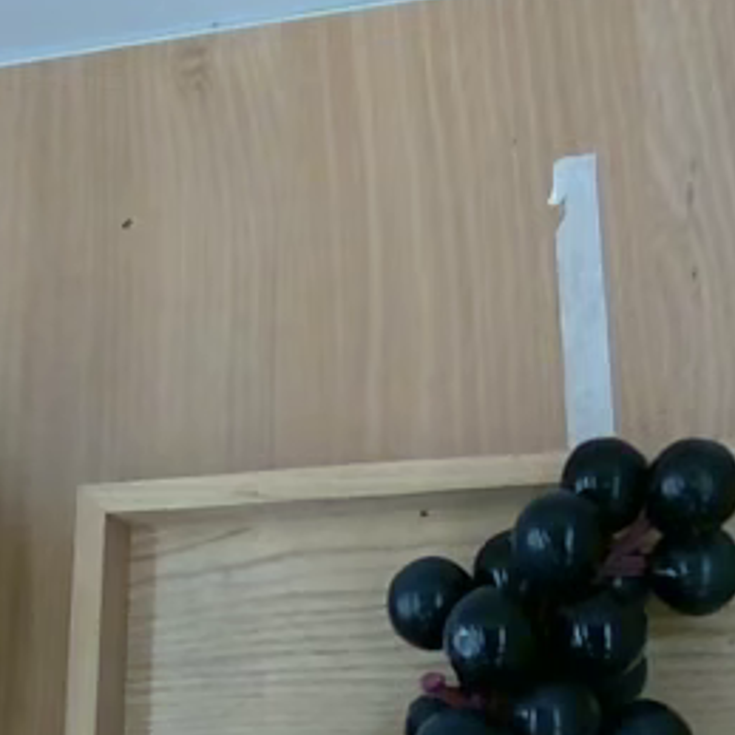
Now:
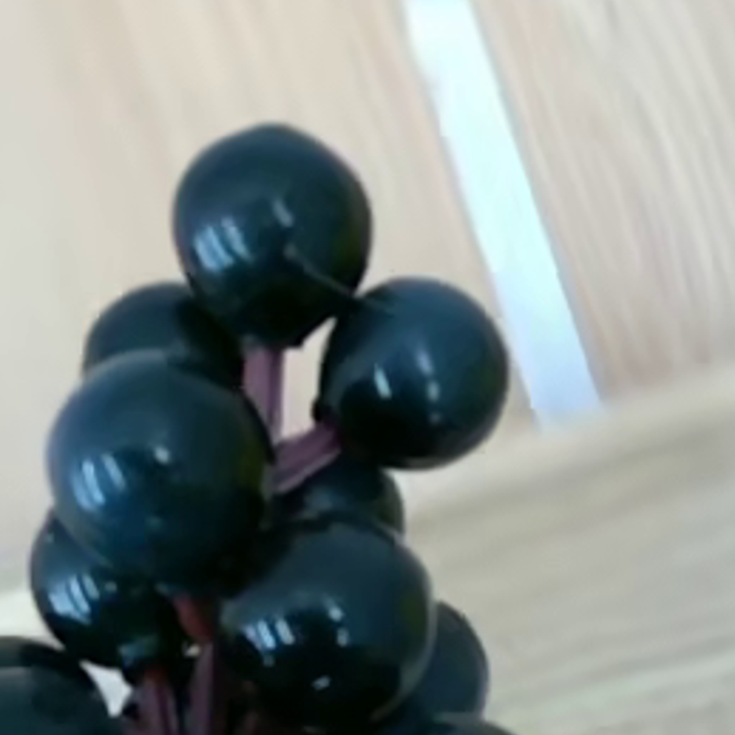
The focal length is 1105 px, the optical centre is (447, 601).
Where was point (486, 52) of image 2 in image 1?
[599, 205]
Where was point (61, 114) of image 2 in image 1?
[297, 173]
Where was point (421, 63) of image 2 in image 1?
[553, 202]
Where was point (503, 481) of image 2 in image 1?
[536, 482]
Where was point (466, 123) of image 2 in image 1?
[574, 248]
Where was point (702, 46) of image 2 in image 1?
out of view
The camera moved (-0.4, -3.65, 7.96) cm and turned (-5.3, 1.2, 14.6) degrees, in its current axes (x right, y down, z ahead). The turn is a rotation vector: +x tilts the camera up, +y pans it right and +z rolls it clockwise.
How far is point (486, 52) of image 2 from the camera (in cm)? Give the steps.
In image 1: (599, 205)
Lens distortion: small
Corrected for the turn = (599, 205) rotated by (5.3, -1.2, -14.6) degrees = (459, 63)
Disparity in x = 459 - 486 = -27 px
Pixels from centre = 459 - 447 = 12 px
Depth = (focal length * move right - pixels from centre * move ahead) / disparity = (1105 * (-0.4) - 12 * 7.96) / (-27) = (-442 - 95.52) / (-27) = -537.52 / (-27) = 19.9 cm
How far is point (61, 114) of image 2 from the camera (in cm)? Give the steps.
In image 1: (297, 173)
Lens distortion: small
Corrected for the turn = (297, 173) rotated by (5.3, -1.2, -14.6) degrees = (146, 108)
Disparity in x = 146 - 61 = 85 px
Pixels from centre = 146 - 447 = -301 px
Depth = (focal length * move right - pixels from centre * move ahead) / disparity = (1105 * (-0.4) - (-301) * 7.96) / 85 = (-442 - (-2395.96)) / 85 = 1953.96 / 85 = 23.0 cm
